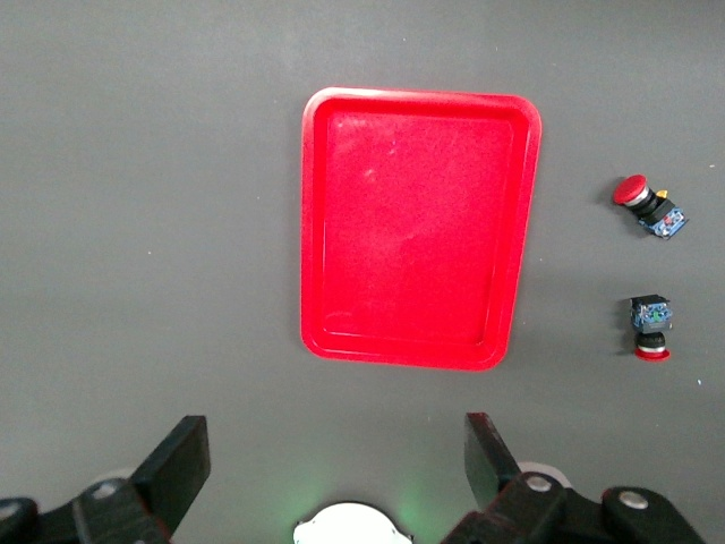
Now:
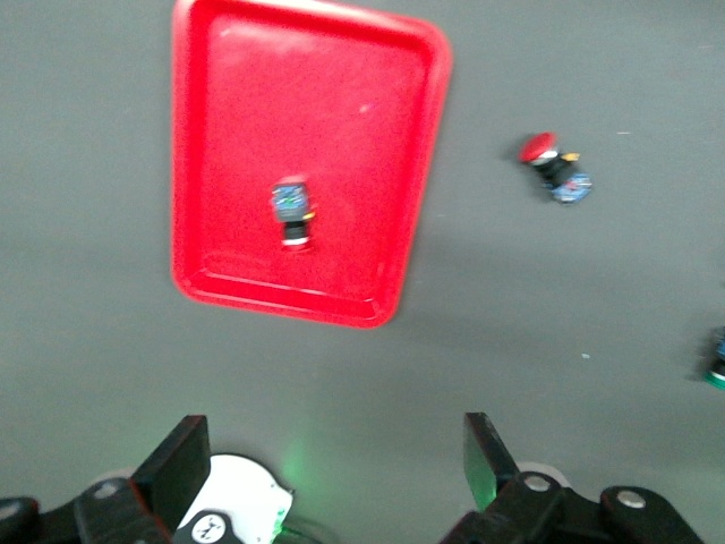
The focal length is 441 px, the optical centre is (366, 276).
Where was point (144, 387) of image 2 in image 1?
[272, 441]
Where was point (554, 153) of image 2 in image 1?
[646, 192]
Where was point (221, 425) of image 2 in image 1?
[340, 474]
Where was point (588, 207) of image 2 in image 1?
[685, 238]
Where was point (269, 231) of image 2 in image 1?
[383, 289]
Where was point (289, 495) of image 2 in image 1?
[408, 541]
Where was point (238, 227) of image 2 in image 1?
[355, 287]
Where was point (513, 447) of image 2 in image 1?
[634, 480]
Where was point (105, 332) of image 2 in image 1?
[238, 392]
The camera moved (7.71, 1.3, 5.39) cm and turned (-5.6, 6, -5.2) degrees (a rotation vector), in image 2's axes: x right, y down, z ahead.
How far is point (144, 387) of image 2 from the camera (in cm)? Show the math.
In image 1: (272, 441)
Lens distortion: small
Corrected for the turn = (272, 441) rotated by (5.6, -6, 5.2) degrees = (213, 386)
Disparity in x = 213 - 144 = 69 px
Pixels from centre = 213 - 366 = -153 px
Depth = (focal length * move right - pixels from centre * move ahead) / disparity = (441 * 7.71 - (-153) * 5.39) / 69 = (3400.11 - (-824.67)) / 69 = 4224.78 / 69 = 61.2 cm
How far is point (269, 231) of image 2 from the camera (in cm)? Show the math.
In image 1: (383, 289)
Lens distortion: small
Corrected for the turn = (383, 289) rotated by (5.6, -6, 5.2) degrees = (337, 245)
Disparity in x = 337 - 269 = 68 px
Pixels from centre = 337 - 366 = -29 px
Depth = (focal length * move right - pixels from centre * move ahead) / disparity = (441 * 7.71 - (-29) * 5.39) / 68 = (3400.11 - (-156.31)) / 68 = 3556.42 / 68 = 52.3 cm
